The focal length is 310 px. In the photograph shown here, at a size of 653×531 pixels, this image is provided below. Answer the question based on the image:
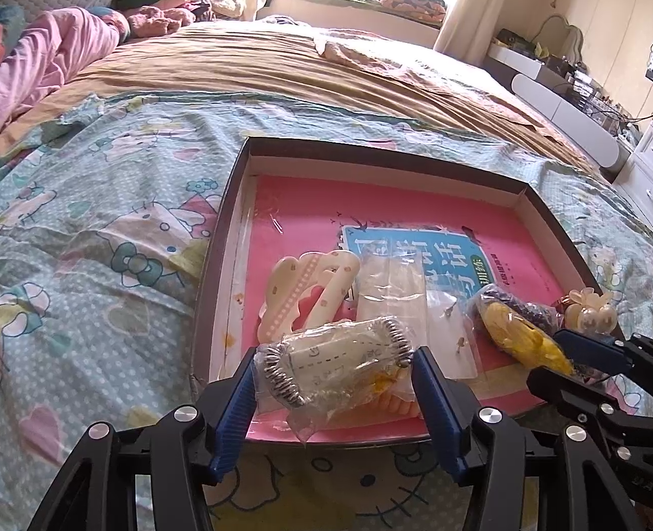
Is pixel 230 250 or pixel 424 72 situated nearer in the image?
pixel 230 250

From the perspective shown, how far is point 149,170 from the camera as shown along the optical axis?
9.88 inches

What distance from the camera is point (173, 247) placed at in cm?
19.0

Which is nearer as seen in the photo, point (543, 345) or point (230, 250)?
point (543, 345)

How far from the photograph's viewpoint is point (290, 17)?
6.544ft

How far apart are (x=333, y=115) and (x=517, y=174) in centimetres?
28.0

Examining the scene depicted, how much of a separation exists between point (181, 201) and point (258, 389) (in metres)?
0.181

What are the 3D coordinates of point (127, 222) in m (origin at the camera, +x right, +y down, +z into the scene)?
(-0.149, -0.033, 0.197)

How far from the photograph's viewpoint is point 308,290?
153 mm

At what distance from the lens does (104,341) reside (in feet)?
0.453

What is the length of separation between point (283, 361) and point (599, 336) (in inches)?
8.58

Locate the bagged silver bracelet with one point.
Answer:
(332, 367)

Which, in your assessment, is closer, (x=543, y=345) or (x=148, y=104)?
(x=543, y=345)

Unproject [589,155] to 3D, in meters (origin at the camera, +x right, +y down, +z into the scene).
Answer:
(1.402, -0.619, 1.144)

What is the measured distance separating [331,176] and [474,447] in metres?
0.246

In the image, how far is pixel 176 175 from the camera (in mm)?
248

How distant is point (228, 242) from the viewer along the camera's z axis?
0.182 m

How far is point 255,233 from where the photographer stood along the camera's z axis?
21.6 centimetres

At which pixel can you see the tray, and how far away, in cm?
(385, 156), 26.7 cm
